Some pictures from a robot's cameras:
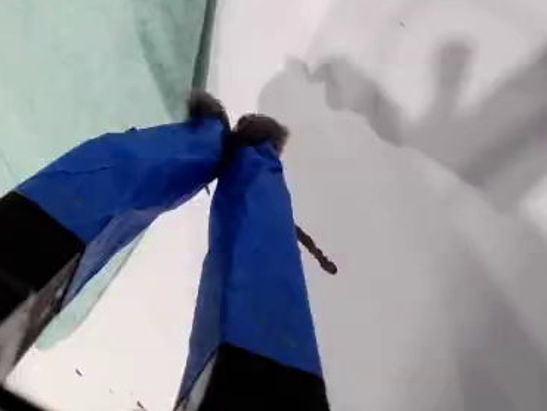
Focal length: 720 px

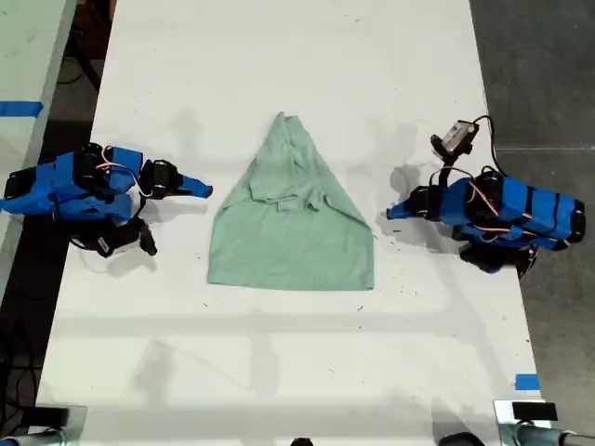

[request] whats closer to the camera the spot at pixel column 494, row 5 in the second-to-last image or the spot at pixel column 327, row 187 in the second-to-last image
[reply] The spot at pixel column 494, row 5 in the second-to-last image.
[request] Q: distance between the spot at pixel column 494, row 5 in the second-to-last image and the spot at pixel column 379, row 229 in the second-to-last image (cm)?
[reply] 6 centimeters.
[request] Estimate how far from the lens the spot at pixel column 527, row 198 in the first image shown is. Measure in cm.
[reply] 15 centimeters.
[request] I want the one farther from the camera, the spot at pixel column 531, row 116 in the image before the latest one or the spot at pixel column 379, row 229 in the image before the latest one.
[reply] The spot at pixel column 379, row 229 in the image before the latest one.
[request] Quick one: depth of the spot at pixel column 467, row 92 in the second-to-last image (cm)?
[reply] 15 centimeters.
